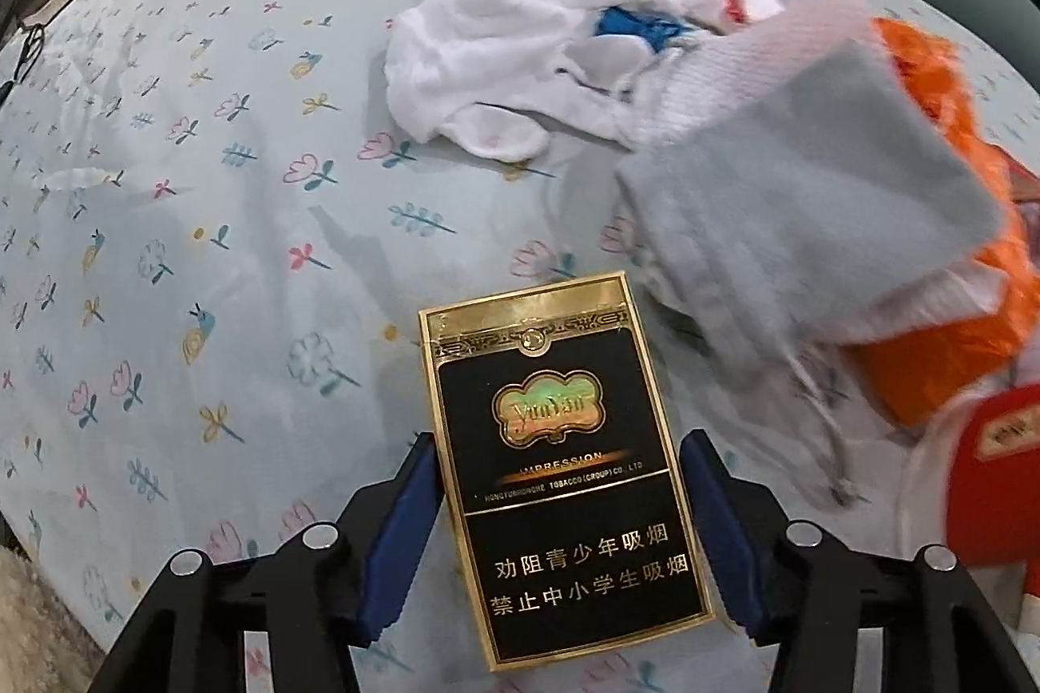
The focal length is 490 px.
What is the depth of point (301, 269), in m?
0.15
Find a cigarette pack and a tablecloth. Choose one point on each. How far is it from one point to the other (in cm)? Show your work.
Cigarette pack: at (565, 495), depth: about 10.6 cm
Tablecloth: at (183, 175), depth: about 16.4 cm
Offset across the image: about 19.5 cm
Depth offset = 16.4 - 10.6 = 5.8 cm
Total distance = sqrt(offset across the image^2 + depth offset^2) = sqrt(19.5^2 + 5.8^2) = 20.3 cm
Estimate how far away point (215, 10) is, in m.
0.22
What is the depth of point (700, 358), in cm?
14.5
